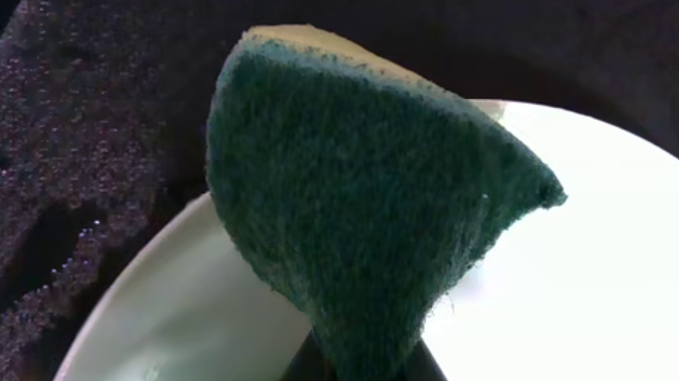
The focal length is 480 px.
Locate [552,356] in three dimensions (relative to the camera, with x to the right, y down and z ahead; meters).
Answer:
(0.055, 0.043, 0.122)

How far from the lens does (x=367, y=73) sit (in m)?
0.071

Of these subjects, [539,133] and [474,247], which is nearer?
[474,247]

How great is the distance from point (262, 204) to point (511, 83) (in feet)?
0.260

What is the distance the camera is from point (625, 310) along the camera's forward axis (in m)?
0.123

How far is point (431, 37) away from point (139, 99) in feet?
0.236

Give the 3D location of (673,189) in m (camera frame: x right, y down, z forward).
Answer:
(0.084, 0.000, 0.116)

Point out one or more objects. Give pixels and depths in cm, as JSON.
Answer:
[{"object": "tray floor", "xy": [95, 132], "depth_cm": 11.2}, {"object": "sponge", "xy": [360, 207], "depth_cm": 7.4}]

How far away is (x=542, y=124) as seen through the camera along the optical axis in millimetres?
111

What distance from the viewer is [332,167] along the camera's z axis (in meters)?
0.073

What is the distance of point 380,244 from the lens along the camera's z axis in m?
0.075

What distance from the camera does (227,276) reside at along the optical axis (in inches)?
4.37

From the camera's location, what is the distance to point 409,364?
74 mm

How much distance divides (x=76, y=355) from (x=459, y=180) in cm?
9.4

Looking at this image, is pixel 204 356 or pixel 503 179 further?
pixel 204 356

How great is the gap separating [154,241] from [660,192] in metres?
0.123

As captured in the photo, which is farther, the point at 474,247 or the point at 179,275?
the point at 179,275

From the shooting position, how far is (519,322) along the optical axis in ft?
0.395
